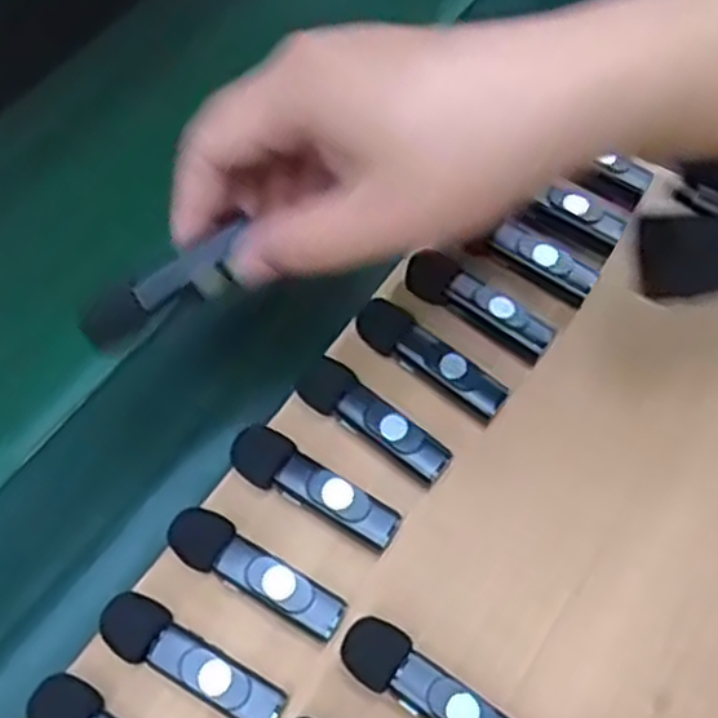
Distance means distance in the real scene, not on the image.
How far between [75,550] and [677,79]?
0.809ft

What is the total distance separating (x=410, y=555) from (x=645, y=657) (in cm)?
8.2

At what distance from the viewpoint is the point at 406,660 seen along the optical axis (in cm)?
29.8

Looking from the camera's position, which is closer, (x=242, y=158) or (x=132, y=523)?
(x=242, y=158)

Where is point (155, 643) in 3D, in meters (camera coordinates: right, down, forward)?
(-0.066, 0.092, 0.299)

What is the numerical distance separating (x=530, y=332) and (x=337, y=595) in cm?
12.4

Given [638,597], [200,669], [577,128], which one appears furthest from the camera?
[638,597]

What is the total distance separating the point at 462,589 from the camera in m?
0.322

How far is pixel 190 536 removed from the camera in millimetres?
316

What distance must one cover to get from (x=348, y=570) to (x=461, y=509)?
0.047 m

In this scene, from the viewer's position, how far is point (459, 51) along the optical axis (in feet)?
0.845

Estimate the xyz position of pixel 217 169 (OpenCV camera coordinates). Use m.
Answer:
(-0.043, -0.058, 0.278)

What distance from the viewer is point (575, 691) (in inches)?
11.98

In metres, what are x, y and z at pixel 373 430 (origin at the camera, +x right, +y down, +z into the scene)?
(0.005, 0.026, 0.333)

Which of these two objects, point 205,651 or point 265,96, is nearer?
point 265,96

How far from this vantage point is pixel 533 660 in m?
0.310

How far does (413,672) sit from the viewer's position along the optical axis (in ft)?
0.970

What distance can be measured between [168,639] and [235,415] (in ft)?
0.277

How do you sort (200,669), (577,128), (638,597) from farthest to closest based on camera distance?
(638,597) > (200,669) > (577,128)

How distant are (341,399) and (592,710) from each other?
132 millimetres

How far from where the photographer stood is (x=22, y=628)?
0.311 m

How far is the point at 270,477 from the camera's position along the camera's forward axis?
0.329m
